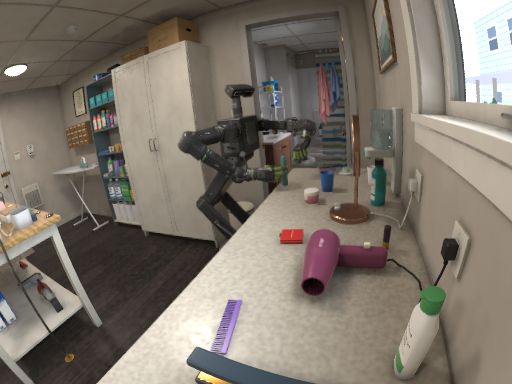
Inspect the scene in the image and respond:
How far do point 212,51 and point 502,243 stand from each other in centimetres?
249.0

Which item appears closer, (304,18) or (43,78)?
(304,18)

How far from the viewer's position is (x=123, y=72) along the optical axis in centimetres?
214.4

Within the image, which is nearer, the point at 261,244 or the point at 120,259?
the point at 261,244

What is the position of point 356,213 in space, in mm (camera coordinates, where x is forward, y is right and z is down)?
(831, 343, 73)

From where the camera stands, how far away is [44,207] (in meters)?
3.095

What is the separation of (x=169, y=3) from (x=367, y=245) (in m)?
2.233

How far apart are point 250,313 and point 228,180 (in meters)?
1.291

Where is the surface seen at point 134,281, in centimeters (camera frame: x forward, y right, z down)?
(198.0, -106.0, 78.1)

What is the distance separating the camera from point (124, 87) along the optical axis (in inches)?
86.54

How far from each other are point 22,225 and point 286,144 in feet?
9.588

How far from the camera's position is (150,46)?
1997mm

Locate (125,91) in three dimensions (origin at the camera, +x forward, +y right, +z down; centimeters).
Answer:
(220.9, -130.4, -100.5)

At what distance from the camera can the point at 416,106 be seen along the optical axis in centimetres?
60.1

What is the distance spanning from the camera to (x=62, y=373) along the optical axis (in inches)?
39.05

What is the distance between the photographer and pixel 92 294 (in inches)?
70.43

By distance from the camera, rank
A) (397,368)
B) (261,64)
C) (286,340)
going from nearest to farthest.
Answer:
(397,368) → (286,340) → (261,64)

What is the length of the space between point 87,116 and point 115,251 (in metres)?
2.045

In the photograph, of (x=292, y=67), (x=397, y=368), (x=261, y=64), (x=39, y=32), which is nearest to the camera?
(x=397, y=368)

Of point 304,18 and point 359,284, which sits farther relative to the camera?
point 304,18

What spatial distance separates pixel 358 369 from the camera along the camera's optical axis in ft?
1.074

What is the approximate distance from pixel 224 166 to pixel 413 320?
104.8 cm

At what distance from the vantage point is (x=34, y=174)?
291.2 cm
